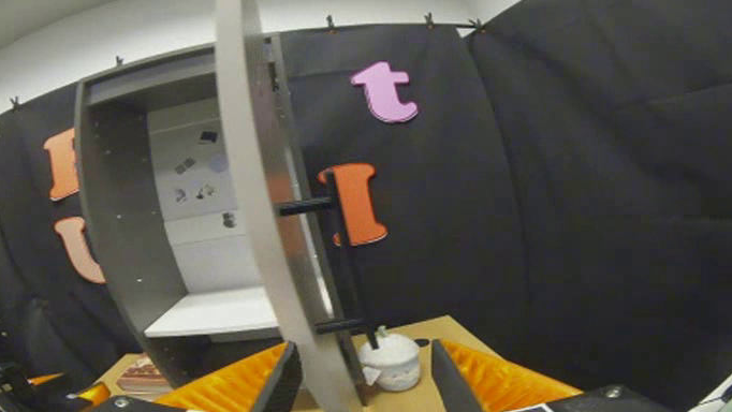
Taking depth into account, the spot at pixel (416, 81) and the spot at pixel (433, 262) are 652 mm apart.
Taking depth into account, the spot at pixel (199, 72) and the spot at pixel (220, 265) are 584 mm apart.
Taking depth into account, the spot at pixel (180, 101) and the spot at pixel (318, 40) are 492 mm apart.
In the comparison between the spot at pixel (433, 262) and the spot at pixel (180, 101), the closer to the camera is the spot at pixel (180, 101).
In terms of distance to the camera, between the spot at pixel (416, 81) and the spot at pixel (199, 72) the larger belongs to the spot at pixel (416, 81).
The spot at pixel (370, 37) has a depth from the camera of 942 mm.
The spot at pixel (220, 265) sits 827 mm from the camera.
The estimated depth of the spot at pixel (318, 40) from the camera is 913 mm.
